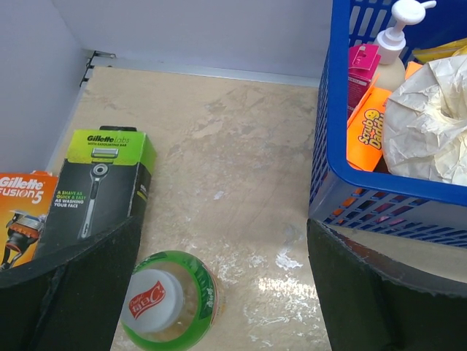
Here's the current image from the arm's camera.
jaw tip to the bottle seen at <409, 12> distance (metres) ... 0.272
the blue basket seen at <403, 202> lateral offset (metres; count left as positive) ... -0.147
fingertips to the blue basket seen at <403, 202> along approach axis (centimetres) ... 6.1
